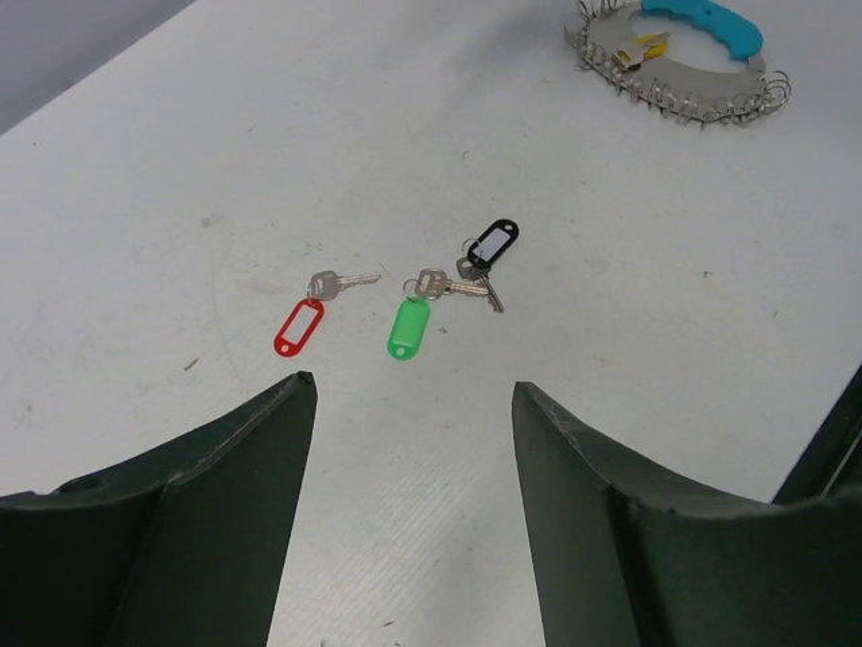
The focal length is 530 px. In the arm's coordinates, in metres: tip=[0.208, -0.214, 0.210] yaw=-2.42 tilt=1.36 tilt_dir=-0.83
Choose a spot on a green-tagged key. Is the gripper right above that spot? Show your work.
Green-tagged key: pixel (411, 320)
Going straight down, the gripper lands at: (454, 504)
Gap right in the picture ≈ -0.029 m
Gap up in the picture ≈ 0.125 m
Picture right, in the arm's axes = (cos(yaw), sin(yaw)) = (cos(-2.42), sin(-2.42)) = (-0.751, -0.661)
Picture up, in the arm's axes = (-sin(yaw), cos(yaw)) = (0.661, -0.751)
Move = gap right · picture right + gap up · picture up = -0.029 · (-0.751, -0.661) + 0.125 · (0.661, -0.751) = (0.104, -0.075) m
Target = tip + move = (0.208, -0.214) + (0.104, -0.075) = (0.312, -0.289) m
Length of the move = √(0.104² + (-0.075)²) = 0.128 m
Lined up (within 0.02 m)? 0.128 ≥ 0.02, so no
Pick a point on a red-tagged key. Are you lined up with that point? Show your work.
Red-tagged key: pixel (306, 316)
Going straight down, the gripper lands at: (454, 504)
Gap right in the picture ≈ -0.108 m
Gap up in the picture ≈ 0.132 m
Picture right, in the arm's axes = (cos(yaw), sin(yaw)) = (cos(-2.42), sin(-2.42)) = (-0.751, -0.661)
Picture up, in the arm's axes = (-sin(yaw), cos(yaw)) = (0.661, -0.751)
Move = gap right · picture right + gap up · picture up = -0.108 · (-0.751, -0.661) + 0.132 · (0.661, -0.751) = (0.168, -0.028) m
Target = tip + move = (0.208, -0.214) + (0.168, -0.028) = (0.376, -0.242) m
Length of the move = √(0.168² + (-0.028)²) = 0.170 m
Lined up (within 0.02 m)? 0.170 ≥ 0.02, so no
